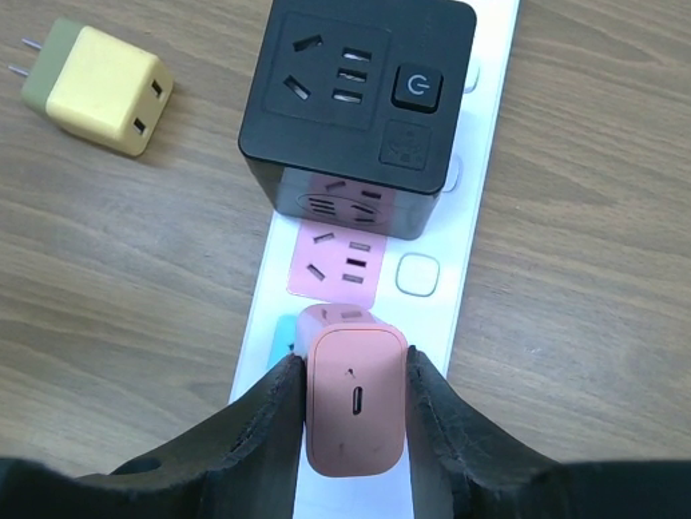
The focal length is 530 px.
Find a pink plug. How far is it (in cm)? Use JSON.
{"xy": [354, 353], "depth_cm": 13.7}
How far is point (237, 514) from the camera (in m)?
0.08
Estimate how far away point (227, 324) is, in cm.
22.8
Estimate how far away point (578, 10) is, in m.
0.24
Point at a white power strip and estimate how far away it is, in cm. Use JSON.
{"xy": [361, 511], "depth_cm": 19.1}
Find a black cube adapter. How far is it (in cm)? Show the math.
Pixel: (346, 139)
Edges: (253, 83), (454, 125)
Apparent size = √((454 - 253)² + (125 - 83)²) = 205 px
True size ≈ 5.7 cm
Depth = focal length × true size / apparent size = 530 × 5.7 / 205 = 14.7 cm
